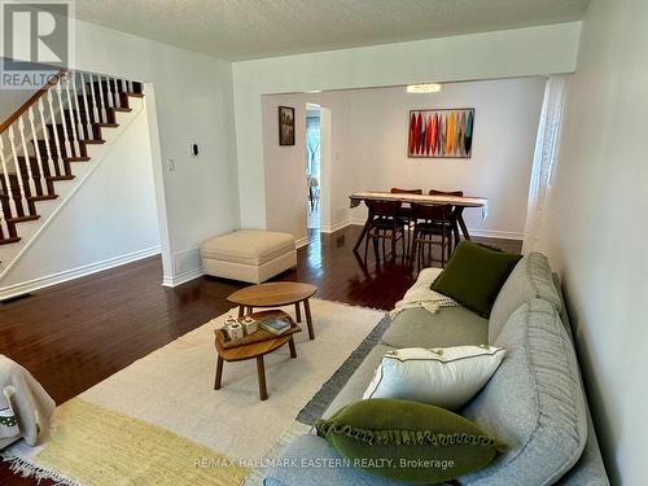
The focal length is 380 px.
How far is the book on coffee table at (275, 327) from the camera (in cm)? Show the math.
Endpoints: (260, 321), (289, 330)
Physical size ≈ 18.6 cm
Size in the image = √((289 - 260)² + (330 - 321)²) = 30 px
Distance from the camera = focal length × physical size / size in the image = 380 × 18.6 / 30 = 235.6 cm
